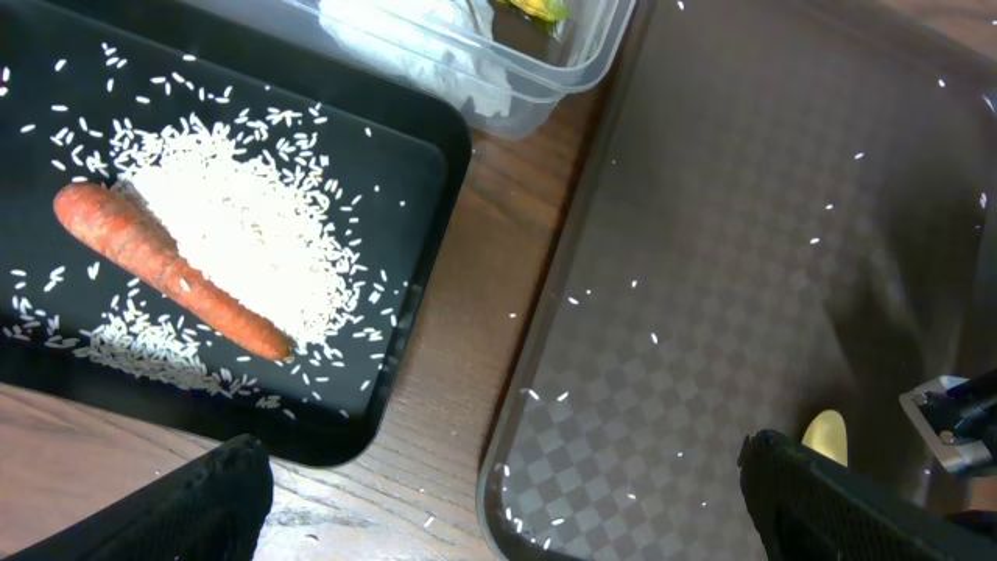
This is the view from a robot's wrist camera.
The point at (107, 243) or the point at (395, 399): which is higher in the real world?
It's the point at (107, 243).
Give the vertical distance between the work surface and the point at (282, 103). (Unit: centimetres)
It's 0.0 cm up.
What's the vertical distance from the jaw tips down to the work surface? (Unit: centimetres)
The drop is 19.1 cm.
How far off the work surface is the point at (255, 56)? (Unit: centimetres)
Its height is 1.8 cm.
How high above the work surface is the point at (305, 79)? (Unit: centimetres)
It's 1.5 cm up.
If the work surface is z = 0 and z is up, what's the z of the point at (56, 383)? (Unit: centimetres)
It's 1.6 cm up.
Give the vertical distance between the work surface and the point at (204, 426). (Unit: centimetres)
It's 1.8 cm up.
